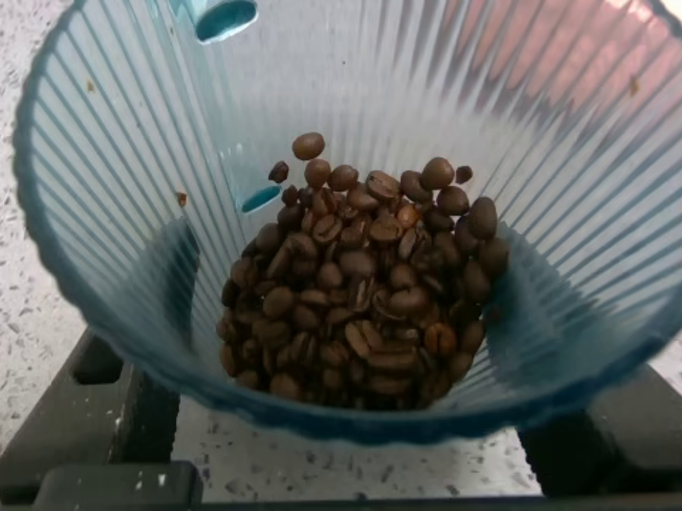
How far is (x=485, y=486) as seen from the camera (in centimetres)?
14.3

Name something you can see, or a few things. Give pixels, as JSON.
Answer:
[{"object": "cup", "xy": [131, 169]}]

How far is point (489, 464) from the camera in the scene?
146mm

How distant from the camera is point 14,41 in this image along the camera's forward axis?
0.22m

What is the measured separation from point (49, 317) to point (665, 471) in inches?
6.88

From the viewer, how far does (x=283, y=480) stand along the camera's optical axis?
0.454 feet

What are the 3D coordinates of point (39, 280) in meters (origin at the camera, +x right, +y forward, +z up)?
(-0.115, 0.162, -0.010)

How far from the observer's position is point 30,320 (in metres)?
0.15

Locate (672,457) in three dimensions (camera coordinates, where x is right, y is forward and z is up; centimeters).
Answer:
(4.9, 7.3, -3.0)

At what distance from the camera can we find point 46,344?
0.15 meters

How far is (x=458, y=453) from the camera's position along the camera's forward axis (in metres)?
0.15

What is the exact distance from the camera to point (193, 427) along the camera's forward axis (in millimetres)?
143
